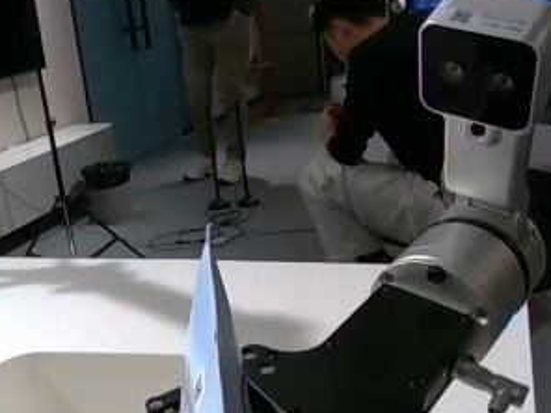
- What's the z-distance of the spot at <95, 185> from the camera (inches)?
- The depth of the spot at <95, 185> is 130.0 inches.
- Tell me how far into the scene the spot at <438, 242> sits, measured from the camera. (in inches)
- Seen from the camera, the spot at <438, 242> lies at a depth of 14.8 inches.
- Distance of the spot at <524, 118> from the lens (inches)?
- Looking through the camera, the spot at <524, 118> is about 11.7 inches away.
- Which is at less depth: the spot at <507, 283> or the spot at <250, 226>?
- Between the spot at <507, 283> and the spot at <250, 226>, the one closer to the camera is the spot at <507, 283>.
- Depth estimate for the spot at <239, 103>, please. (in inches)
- The depth of the spot at <239, 103> is 146.2 inches.
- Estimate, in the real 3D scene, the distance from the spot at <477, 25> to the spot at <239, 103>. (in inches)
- Between the spot at <477, 25> and the spot at <239, 103>, the distance is 136.2 inches.
